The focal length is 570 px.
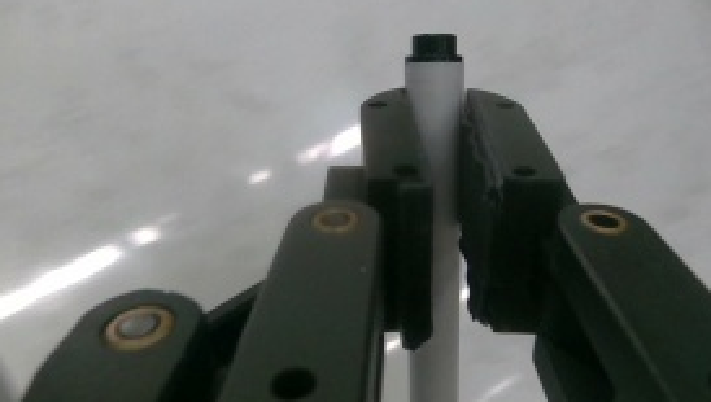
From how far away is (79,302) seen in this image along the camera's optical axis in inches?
6.08

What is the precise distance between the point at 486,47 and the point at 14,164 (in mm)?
156

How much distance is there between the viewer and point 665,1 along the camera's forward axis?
0.24m

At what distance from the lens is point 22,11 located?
162 millimetres

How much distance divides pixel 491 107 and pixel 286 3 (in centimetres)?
10.6

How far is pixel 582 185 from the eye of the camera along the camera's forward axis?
0.21 m

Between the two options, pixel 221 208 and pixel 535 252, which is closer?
pixel 535 252

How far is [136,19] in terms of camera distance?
0.561 feet

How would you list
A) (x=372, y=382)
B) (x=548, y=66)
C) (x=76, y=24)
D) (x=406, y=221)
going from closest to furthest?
1. (x=372, y=382)
2. (x=406, y=221)
3. (x=76, y=24)
4. (x=548, y=66)

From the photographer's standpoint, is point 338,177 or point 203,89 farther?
point 203,89

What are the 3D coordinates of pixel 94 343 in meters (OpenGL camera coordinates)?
(-0.027, -0.015, -0.062)

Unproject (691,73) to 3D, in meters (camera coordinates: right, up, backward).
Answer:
(0.151, 0.057, -0.241)

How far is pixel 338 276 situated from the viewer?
6.8 cm

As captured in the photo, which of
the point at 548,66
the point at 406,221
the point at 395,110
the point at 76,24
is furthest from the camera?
the point at 548,66

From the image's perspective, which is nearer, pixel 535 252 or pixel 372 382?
pixel 372 382

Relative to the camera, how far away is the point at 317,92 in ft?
0.61

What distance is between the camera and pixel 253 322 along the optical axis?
61 mm

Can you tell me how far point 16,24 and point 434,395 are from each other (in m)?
0.15

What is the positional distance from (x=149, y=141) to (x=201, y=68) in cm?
2.7

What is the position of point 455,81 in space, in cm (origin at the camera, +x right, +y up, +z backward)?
(1.9, 2.3, -10.6)

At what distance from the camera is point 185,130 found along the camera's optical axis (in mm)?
170

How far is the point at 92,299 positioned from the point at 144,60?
6.9 centimetres

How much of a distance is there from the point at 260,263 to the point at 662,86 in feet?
0.61
